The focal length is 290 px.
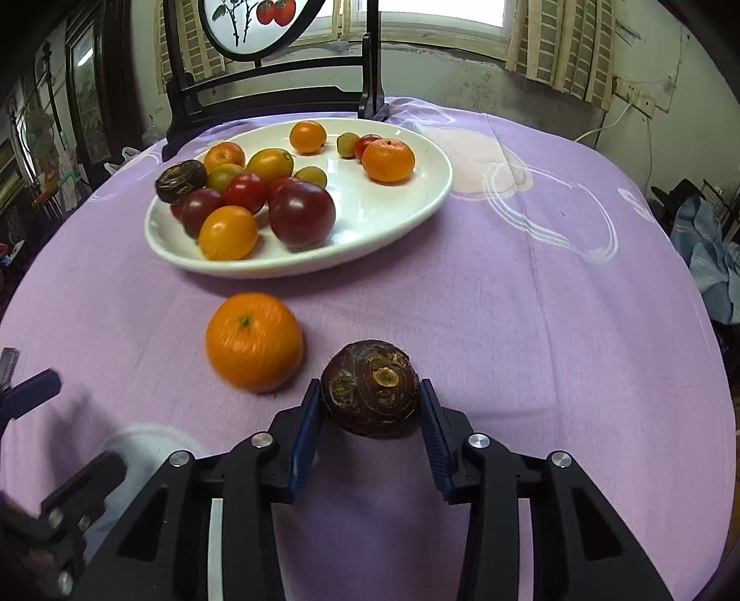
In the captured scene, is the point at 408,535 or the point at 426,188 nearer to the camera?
the point at 408,535

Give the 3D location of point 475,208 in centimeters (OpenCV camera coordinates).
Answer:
(8.6, -8.7, 21.3)

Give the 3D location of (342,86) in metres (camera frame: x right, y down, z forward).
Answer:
(-0.100, -0.794, 0.754)

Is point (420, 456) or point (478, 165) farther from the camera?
point (478, 165)

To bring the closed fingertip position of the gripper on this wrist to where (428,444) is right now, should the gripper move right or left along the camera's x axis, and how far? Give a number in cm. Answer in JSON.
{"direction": "right", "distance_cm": 2.0}

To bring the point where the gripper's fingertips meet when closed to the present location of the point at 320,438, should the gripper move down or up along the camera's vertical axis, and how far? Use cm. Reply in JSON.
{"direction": "down", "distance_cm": 1.8}

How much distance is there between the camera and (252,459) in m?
0.068

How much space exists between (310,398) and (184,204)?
6.26 inches

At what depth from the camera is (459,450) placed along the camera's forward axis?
7.7 centimetres

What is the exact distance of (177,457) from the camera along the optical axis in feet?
0.207

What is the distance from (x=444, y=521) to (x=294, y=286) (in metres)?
0.147

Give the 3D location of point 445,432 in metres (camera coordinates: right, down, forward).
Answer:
(0.024, 0.038, 0.085)

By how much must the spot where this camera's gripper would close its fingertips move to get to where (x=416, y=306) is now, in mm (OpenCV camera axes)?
(24, -41, 29)

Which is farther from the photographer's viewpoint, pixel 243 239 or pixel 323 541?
pixel 243 239

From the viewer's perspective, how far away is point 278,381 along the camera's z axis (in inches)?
4.50

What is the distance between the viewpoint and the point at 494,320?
0.152 m

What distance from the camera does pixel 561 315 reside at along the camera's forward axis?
0.150 m

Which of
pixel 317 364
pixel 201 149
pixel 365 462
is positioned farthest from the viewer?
pixel 201 149

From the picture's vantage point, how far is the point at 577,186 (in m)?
0.239

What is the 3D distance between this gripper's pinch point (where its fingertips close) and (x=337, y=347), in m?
0.030

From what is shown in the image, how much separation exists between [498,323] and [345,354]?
0.295 feet

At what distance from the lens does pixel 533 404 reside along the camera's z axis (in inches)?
4.82

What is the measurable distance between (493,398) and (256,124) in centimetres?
46.9

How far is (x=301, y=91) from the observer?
304 millimetres

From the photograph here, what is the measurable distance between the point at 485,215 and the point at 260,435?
217mm

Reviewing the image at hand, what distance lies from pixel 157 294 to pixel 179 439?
109 mm

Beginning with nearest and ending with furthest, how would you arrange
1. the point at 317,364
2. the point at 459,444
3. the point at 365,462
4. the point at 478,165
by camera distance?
the point at 459,444
the point at 365,462
the point at 317,364
the point at 478,165
